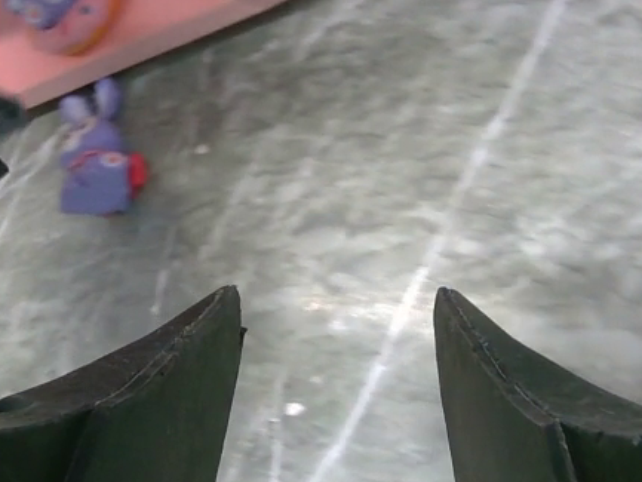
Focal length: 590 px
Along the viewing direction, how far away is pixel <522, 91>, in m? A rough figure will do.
Around 0.24 m.
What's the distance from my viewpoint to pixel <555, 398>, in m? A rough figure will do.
The camera is 0.08 m from pixel <555, 398>.
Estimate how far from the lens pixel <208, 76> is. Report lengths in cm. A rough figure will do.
That's 32 cm.
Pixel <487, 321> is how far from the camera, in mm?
It's roughly 116 mm from the lens.
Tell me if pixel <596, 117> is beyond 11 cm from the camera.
yes
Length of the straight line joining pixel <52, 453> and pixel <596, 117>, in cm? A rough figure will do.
roughly 22 cm
